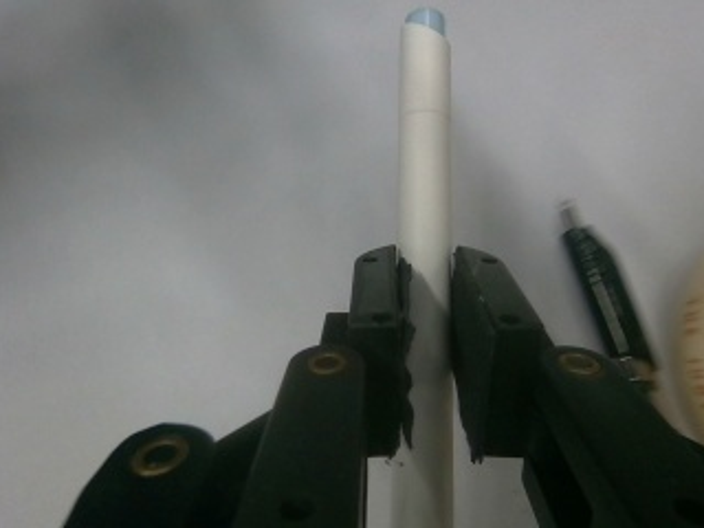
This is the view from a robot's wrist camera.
Okay, and how long is the black pen @ (612, 313)? Report lengths in centimetres. Answer: ~6.5 centimetres
Hey, how wide's the black pen @ (612, 313)? Report lengths in centimetres. Answer: ~1.2 centimetres
What's the camera depth reading for the black pen @ (612, 313)? Report lengths in centimetres. Answer: ~14.8 centimetres
Give me the range from the camera to the white marker @ (421, 493). Report lengths in centimetres. Answer: ~8.0 centimetres
How far would I have to move to get from the white marker @ (421, 493) to the black pen @ (612, 313) in a straight line? Report lengths in centimetres. Answer: ~9.7 centimetres
